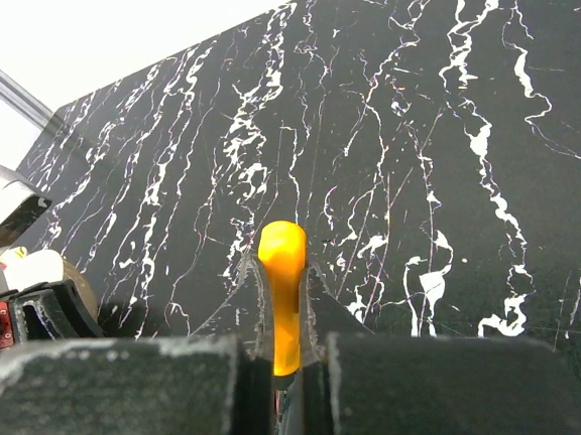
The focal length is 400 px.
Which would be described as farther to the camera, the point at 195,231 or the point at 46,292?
the point at 195,231

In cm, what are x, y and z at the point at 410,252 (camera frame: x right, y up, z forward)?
(7.4, -2.2, 24.3)

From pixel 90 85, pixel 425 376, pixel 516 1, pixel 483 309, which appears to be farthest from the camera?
pixel 90 85

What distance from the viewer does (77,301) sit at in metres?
0.220

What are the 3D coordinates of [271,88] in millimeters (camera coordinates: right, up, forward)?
(-20, 142, 434)

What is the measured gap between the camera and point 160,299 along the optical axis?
325mm

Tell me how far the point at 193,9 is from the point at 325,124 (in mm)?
361

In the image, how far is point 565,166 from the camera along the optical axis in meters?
0.226

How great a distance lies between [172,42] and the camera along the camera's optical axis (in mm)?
630

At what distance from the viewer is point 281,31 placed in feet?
1.652

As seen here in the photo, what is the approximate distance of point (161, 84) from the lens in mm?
593

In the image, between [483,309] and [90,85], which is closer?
[483,309]

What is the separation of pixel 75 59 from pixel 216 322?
2.467 ft

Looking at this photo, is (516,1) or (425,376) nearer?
(425,376)

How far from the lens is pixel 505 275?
0.683 ft

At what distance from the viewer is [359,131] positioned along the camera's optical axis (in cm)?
32.7

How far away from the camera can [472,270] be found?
0.218 metres

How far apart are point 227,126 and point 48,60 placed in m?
0.467

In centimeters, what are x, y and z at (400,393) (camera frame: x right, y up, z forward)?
(1.0, -1.5, 3.4)

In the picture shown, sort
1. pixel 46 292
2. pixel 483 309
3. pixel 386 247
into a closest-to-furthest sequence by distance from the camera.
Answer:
pixel 46 292 < pixel 483 309 < pixel 386 247

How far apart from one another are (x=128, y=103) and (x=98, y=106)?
0.313ft

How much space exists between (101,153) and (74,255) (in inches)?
7.13

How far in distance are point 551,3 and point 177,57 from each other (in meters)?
0.508
